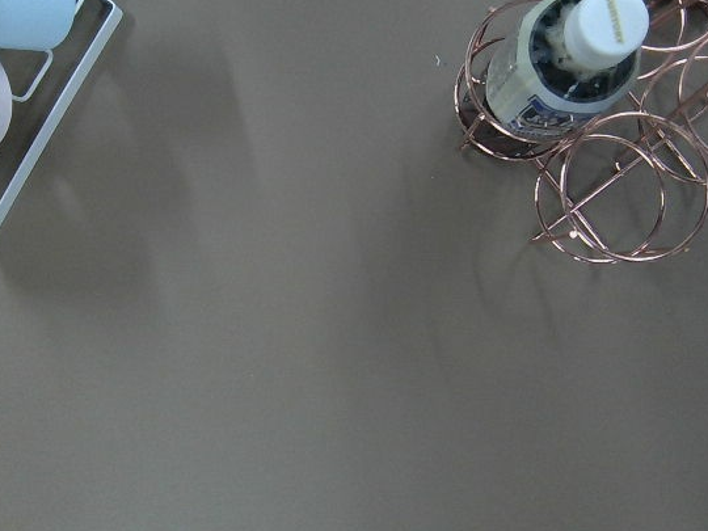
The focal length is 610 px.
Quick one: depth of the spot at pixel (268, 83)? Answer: 466 millimeters
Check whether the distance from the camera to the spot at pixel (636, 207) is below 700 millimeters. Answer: Yes
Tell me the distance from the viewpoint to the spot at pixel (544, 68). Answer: 293 millimeters
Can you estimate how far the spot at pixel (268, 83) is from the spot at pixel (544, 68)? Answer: 239 millimeters
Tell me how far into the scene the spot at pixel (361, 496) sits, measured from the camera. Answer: 462 millimeters
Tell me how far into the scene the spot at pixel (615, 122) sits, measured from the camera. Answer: 456 millimeters
